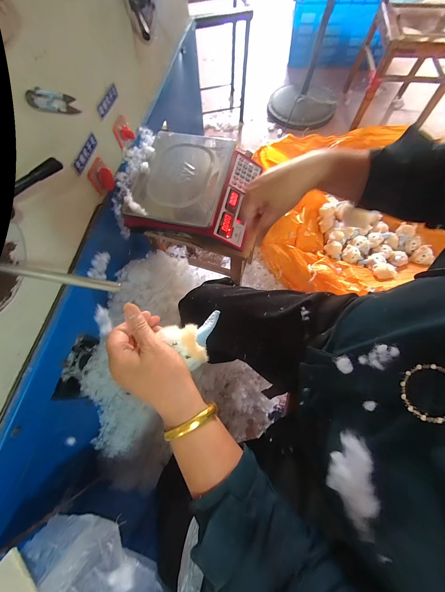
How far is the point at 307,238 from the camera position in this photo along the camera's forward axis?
1.075 meters

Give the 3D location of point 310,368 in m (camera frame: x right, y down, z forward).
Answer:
(0.109, 0.090, 0.293)

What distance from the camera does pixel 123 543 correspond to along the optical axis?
16.66 inches

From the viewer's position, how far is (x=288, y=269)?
1.007 metres

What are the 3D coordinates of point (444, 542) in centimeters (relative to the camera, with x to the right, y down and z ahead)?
(12.0, 13.3, 12.7)

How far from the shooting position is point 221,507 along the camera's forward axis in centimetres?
20.8

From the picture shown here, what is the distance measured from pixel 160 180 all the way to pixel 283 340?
483mm

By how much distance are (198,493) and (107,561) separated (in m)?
0.361

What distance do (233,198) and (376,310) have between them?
495mm

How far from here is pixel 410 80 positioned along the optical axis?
124.3 cm

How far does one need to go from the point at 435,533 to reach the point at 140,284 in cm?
64.8

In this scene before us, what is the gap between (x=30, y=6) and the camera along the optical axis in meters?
0.342

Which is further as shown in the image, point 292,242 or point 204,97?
point 204,97

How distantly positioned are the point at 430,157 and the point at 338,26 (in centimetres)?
190.5

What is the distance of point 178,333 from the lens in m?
0.281

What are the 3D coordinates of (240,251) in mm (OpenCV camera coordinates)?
(48, -115, 613)

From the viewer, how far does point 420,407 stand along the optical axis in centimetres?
15.9

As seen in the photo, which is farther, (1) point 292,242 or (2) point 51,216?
(1) point 292,242

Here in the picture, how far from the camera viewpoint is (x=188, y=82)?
1.096 m

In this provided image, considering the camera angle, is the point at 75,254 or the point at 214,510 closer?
the point at 214,510

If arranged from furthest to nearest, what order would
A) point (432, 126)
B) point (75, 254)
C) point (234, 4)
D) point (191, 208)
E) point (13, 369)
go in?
point (432, 126) > point (234, 4) > point (191, 208) > point (75, 254) > point (13, 369)

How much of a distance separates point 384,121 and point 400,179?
1.795 meters

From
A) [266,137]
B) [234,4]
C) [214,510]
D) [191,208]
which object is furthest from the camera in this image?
[266,137]
